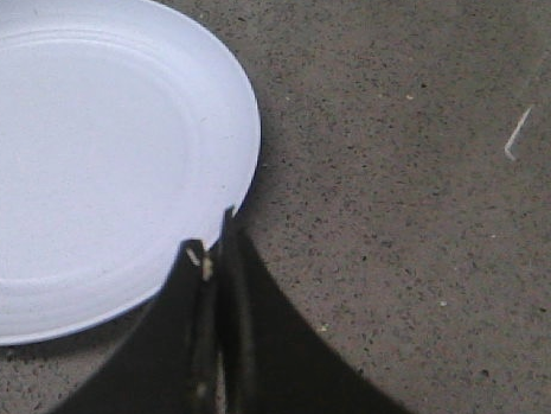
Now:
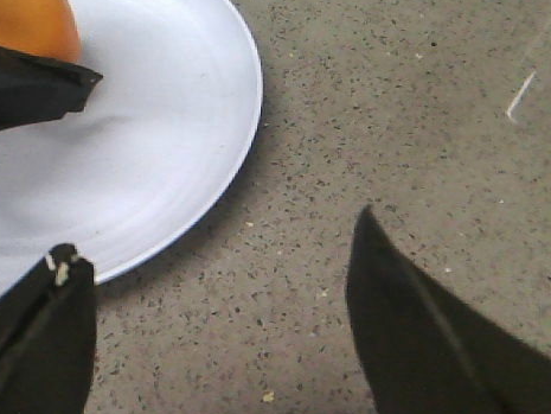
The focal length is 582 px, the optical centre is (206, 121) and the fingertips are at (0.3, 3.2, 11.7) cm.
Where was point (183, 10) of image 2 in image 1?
[183, 58]
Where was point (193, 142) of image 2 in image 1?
[195, 183]
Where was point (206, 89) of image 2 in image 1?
[207, 132]
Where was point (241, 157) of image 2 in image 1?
[241, 197]
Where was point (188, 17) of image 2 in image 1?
[189, 64]
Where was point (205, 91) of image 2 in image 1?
[206, 135]
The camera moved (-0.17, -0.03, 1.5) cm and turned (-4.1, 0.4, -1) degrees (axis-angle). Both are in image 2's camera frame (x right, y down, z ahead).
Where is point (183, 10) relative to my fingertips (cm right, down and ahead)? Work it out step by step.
In image 1: (183, 58)
Lens distortion: small
With the camera's turn undone = (183, 58) rotated by (4.1, -0.4, 1) degrees = (180, 15)
Shift in y = 15 - 10 = 5 px, too small to triangulate
Depth ≈ 33.2 cm
Right of the camera = (x - centre x) * depth / focal length = (183 - 206) * 33.2 / 582 = -1.3 cm
Down from the camera = (y - centre y) * depth / focal length = (10 - 121) * 33.2 / 582 = -6.3 cm
From the fingertips = (right, down, depth) - fingertips = (-1.3, -6.3, 33.2) - (0.3, 3.2, 11.7) = (-1.6, -9.5, 21.5) cm
Between the fingers? no
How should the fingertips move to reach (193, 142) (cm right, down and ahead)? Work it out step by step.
In image 1: (195, 183)
Lens distortion: small
With the camera's turn undone = (195, 183) rotated by (4.1, -0.4, 1) degrees = (190, 141)
Shift in x = 190 - 193 = -3 px, too small to triangulate
Depth ≈ 28.8 cm
Right of the camera = (x - centre x) * depth / focal length = (193 - 206) * 28.8 / 582 = -0.6 cm
Down from the camera = (y - centre y) * depth / focal length = (142 - 121) * 28.8 / 582 = 1.0 cm
From the fingertips = (right, down, depth) - fingertips = (-0.6, 1.0, 28.8) - (0.3, 3.2, 11.7) = (-0.9, -2.2, 17.1) cm
Between the fingers? no
